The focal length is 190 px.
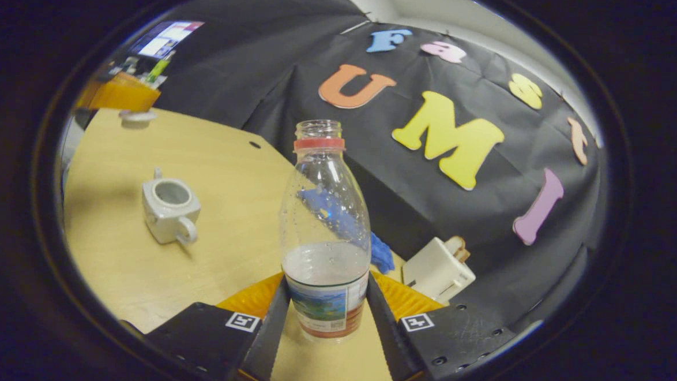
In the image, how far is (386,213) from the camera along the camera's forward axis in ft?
2.10

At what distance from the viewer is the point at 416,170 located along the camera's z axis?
0.61 meters

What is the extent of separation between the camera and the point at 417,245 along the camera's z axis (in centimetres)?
59.5

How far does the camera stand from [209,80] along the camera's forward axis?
62.9 cm

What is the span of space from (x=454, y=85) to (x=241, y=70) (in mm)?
1087

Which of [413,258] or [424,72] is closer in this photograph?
[413,258]

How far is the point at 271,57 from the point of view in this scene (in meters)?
0.76

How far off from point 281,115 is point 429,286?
3.449 ft

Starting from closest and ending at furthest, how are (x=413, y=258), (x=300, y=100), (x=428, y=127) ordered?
(x=413, y=258)
(x=428, y=127)
(x=300, y=100)

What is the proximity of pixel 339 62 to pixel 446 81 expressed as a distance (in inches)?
23.31

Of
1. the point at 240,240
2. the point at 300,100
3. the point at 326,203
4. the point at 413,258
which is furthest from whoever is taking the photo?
the point at 300,100

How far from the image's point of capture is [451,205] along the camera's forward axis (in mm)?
540

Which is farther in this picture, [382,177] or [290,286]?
[382,177]

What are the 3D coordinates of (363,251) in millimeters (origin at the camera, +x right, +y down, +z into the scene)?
(15, 42, 106)

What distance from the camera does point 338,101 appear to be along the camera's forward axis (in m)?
0.76

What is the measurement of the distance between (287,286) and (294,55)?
50.47 inches

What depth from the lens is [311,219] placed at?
9.9 centimetres

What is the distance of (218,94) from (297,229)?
109.3 cm

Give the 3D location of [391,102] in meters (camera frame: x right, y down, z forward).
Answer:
(0.226, -0.416, 0.668)

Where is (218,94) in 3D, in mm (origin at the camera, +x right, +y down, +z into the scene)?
(-657, -609, 725)

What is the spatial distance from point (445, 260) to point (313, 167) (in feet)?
1.41

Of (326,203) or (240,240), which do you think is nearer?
(326,203)

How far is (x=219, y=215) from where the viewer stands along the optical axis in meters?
0.27
